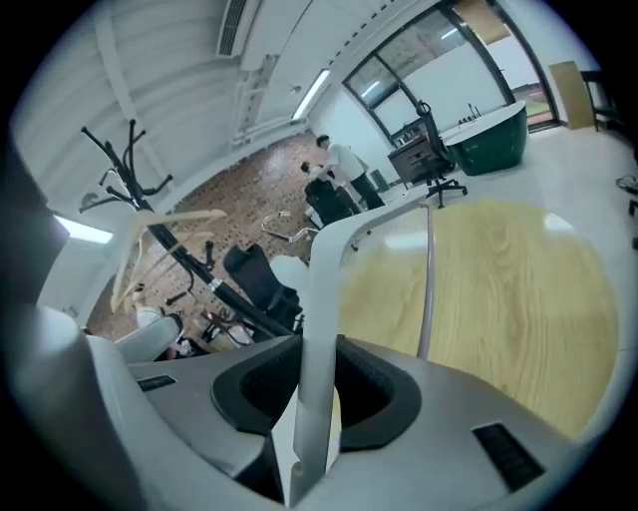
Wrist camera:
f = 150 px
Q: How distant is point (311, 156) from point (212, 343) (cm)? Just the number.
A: 583
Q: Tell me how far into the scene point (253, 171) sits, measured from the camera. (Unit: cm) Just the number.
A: 363
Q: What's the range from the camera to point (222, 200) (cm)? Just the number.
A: 322
